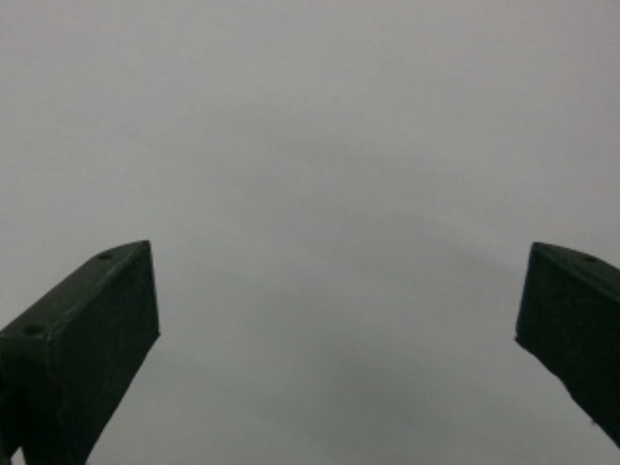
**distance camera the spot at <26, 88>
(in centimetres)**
Looks like 16.7 cm.

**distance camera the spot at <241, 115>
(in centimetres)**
Looks like 18.0 cm.

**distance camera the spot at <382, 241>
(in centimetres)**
Looks like 16.2 cm.

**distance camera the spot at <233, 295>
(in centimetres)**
Looks like 14.1 cm.

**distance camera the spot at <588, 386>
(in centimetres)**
Looks like 7.8 cm.

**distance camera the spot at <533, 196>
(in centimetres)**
Looks like 18.8 cm.

